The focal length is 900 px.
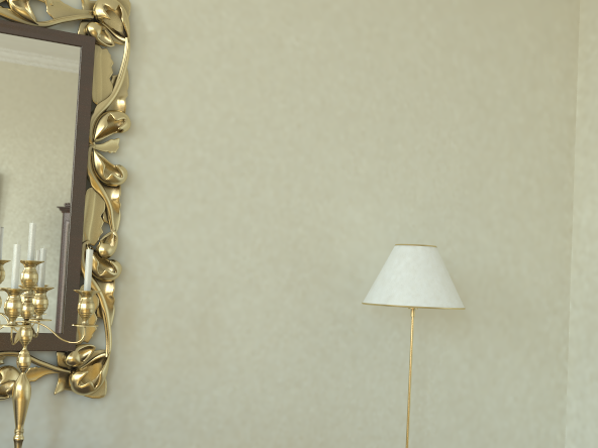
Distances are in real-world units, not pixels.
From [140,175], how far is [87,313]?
25.8 inches

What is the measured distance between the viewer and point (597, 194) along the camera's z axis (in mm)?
4054

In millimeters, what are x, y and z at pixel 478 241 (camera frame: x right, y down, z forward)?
(779, 77, 3883)

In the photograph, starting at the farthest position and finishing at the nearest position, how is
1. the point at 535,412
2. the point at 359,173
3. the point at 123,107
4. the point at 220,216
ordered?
the point at 535,412 → the point at 359,173 → the point at 220,216 → the point at 123,107

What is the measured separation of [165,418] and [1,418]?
0.56m

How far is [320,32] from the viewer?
11.5ft

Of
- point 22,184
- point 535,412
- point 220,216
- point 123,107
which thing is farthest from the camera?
point 535,412

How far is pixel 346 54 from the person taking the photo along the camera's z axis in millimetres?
3573

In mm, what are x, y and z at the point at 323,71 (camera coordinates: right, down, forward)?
(97, -600, 3516)

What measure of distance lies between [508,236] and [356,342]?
36.1 inches

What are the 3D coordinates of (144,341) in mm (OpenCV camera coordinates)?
(-536, 409, 3121)

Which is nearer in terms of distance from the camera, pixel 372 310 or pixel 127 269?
pixel 127 269

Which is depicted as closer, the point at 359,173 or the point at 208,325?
the point at 208,325

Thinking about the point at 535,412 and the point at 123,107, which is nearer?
the point at 123,107

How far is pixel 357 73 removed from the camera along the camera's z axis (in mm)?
3594

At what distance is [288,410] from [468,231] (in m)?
1.12

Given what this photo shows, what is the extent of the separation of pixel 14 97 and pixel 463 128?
189cm

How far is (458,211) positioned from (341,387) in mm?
924

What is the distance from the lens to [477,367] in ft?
12.7

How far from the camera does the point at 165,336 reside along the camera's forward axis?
10.4 feet

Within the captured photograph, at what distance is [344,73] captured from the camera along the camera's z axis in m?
3.56

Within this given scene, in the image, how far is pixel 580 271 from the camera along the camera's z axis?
411 centimetres

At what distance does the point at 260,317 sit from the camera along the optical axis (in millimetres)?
3346
